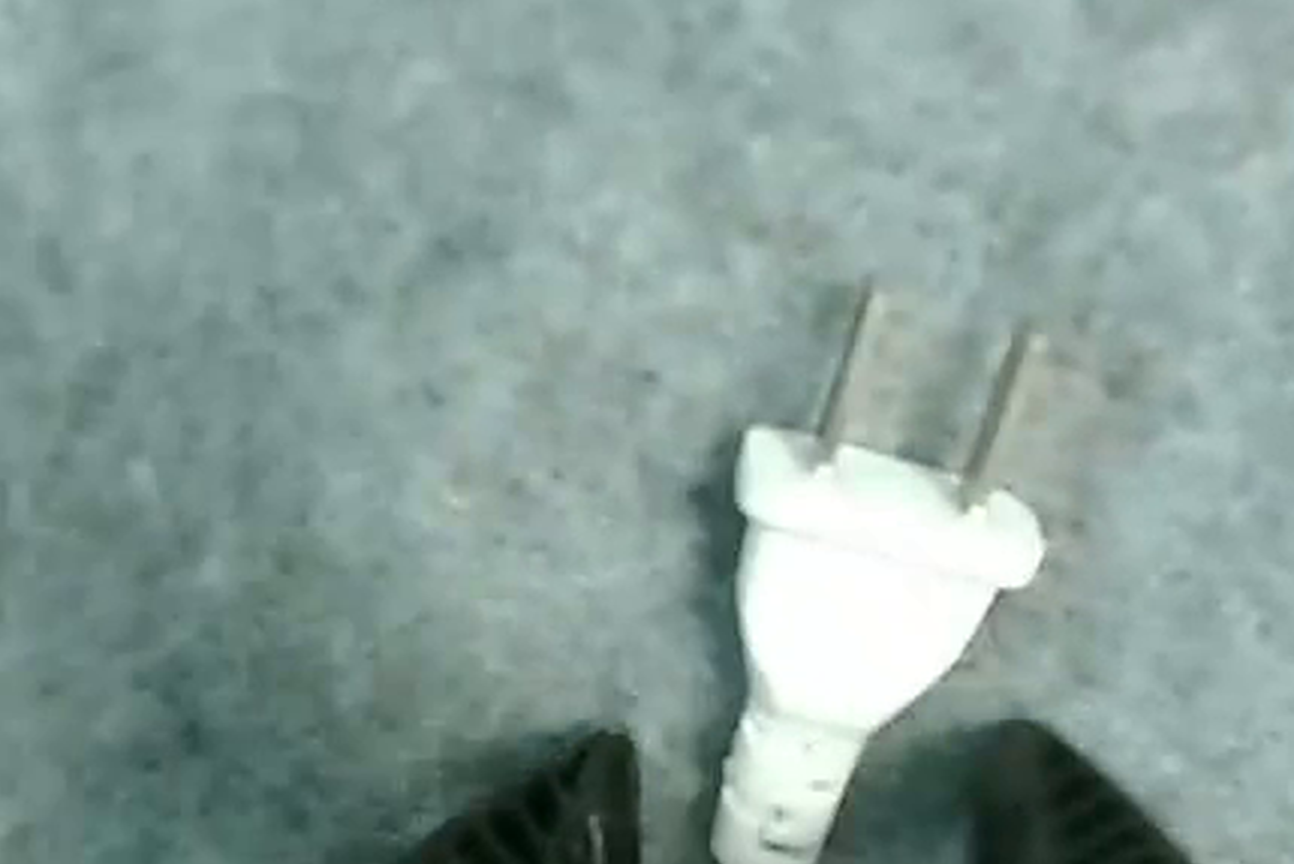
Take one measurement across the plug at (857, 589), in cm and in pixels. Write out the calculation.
Physical size ≈ 2.2 cm
Endpoints: (739, 582), (995, 599)
Size in pixels = √((995 - 739)² + (599 - 582)²) = 257 px
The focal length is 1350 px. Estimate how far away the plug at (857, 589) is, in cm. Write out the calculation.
Depth = focal length · physical size / size in pixels = 1350 · 2.2 / 257 = 11.6 cm
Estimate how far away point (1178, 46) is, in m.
0.109
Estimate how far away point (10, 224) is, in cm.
13.3
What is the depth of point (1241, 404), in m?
0.114
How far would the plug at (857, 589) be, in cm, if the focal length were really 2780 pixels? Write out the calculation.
Depth = focal length · physical size / size in pixels = 2780 · 2.2 / 257 = 23.8 cm
